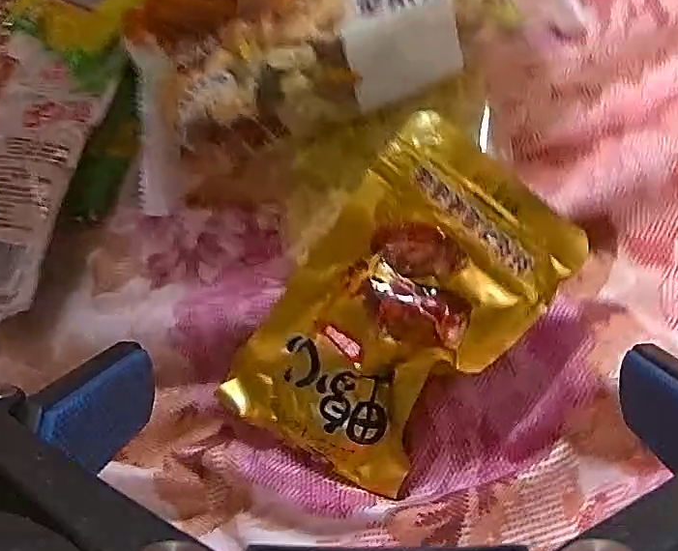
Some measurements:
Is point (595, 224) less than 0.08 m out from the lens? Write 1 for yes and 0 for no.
0
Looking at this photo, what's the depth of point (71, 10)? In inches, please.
Roughly 12.6 in
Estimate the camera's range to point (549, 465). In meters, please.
Roughly 0.178 m
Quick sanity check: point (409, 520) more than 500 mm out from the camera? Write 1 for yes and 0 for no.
0
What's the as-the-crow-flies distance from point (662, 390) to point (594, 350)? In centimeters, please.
Roughly 6.9 cm
